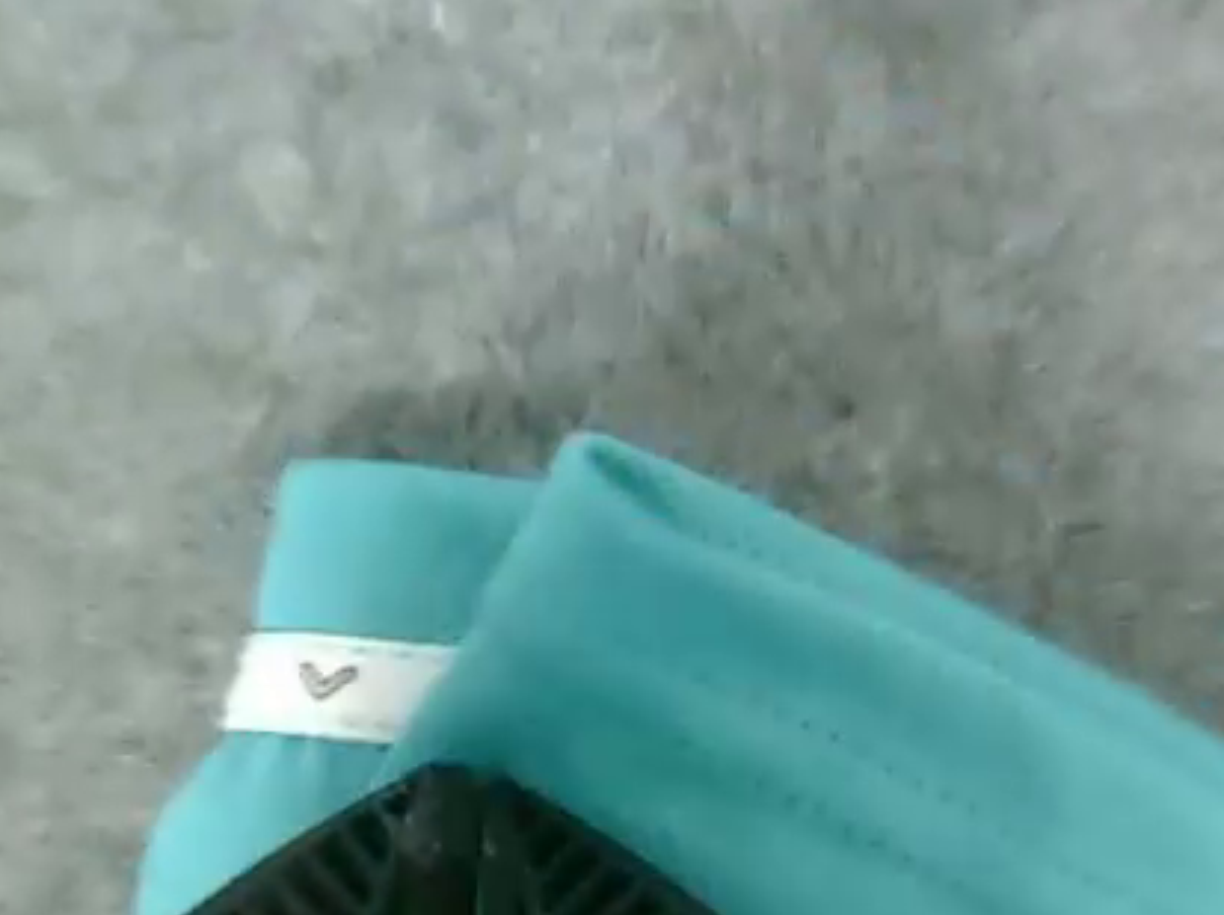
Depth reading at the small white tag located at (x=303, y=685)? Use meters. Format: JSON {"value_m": 0.138}
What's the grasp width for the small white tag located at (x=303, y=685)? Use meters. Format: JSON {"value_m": 0.010}
